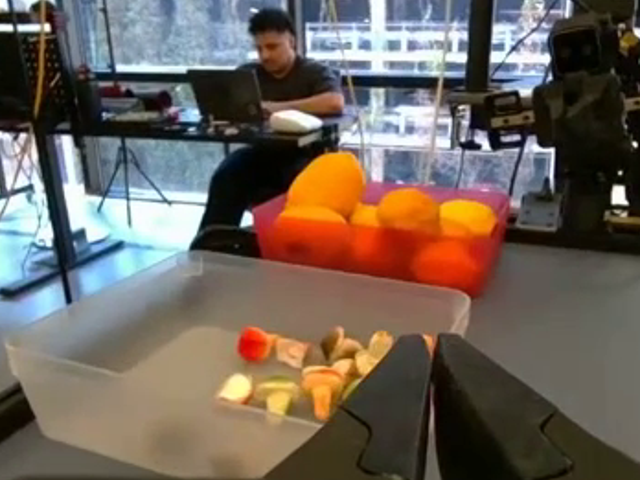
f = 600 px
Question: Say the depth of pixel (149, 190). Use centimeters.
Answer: 385.0cm

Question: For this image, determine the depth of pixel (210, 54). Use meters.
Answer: 3.583m

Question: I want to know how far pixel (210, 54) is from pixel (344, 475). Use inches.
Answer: 147.5in

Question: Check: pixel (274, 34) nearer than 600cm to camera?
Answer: yes

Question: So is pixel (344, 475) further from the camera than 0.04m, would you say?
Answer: yes

